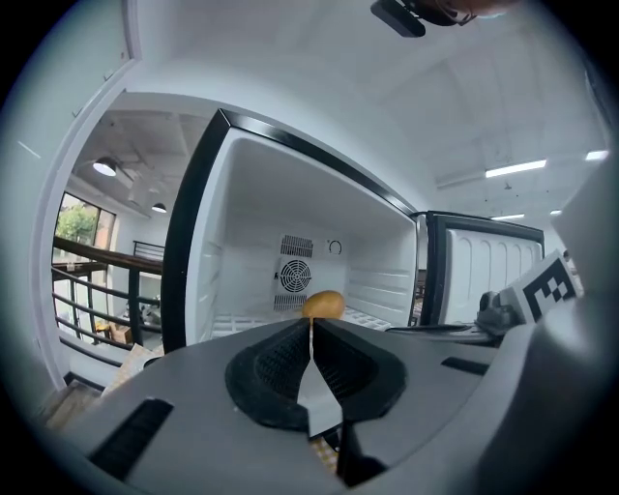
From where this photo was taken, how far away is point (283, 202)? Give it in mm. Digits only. 260
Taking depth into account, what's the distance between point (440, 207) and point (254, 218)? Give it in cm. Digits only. 438.1
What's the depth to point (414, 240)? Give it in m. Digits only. 0.289
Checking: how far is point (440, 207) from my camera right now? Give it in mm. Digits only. 2902
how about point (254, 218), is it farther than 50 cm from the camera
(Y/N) N
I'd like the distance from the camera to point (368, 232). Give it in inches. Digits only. 14.7
